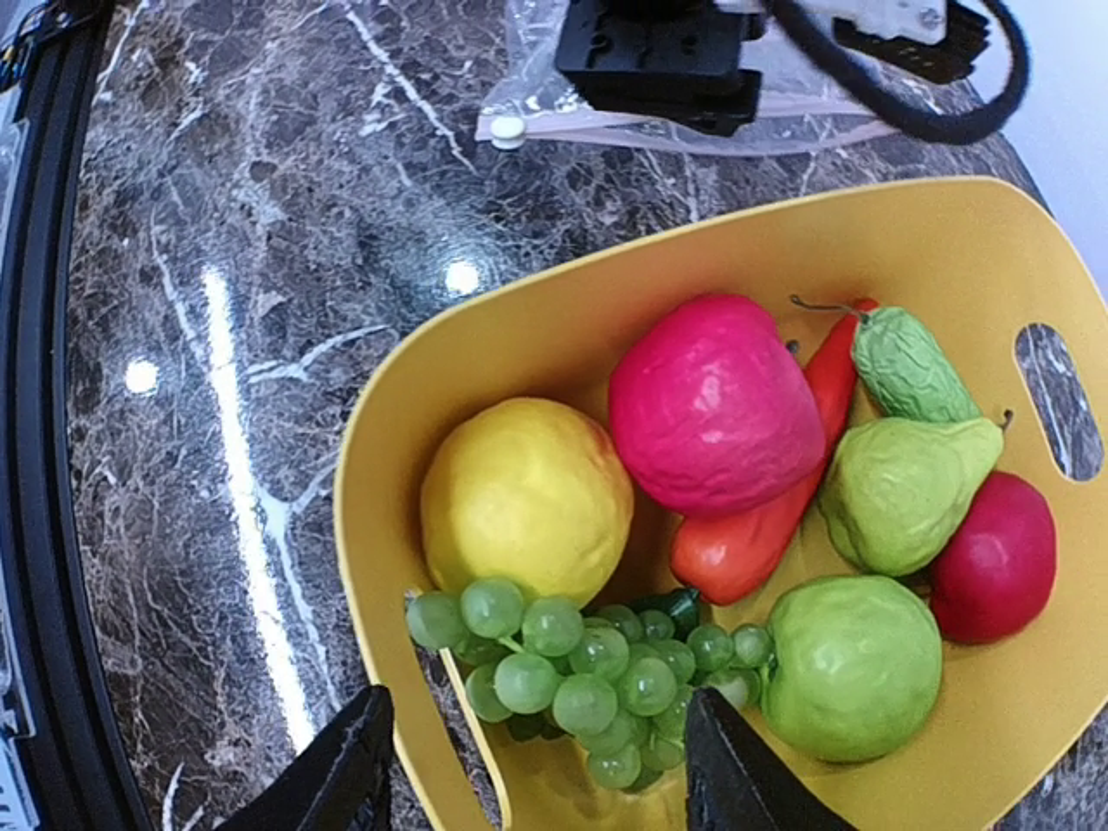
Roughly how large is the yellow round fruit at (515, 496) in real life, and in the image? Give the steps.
Real size ≈ 6.7 cm
Endpoints: (423, 487), (632, 509)
Size in the image = √((632 − 423)² + (509 − 487)²) = 210 px
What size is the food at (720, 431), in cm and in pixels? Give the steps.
Real size ≈ 6.8 cm
Endpoints: (659, 321), (760, 503)
Size in the image = √((760 − 659)² + (503 − 321)²) = 208 px
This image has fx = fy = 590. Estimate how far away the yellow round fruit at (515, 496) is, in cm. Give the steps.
Depth = focal length × real size / size in the image = 590 × 6.7 / 210 = 18.8 cm
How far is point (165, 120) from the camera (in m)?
0.29
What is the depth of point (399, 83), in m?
0.31
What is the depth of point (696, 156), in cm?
30.9
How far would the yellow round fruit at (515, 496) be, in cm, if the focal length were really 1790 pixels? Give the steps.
Depth = focal length × real size / size in the image = 1790 × 6.7 / 210 = 57.1 cm
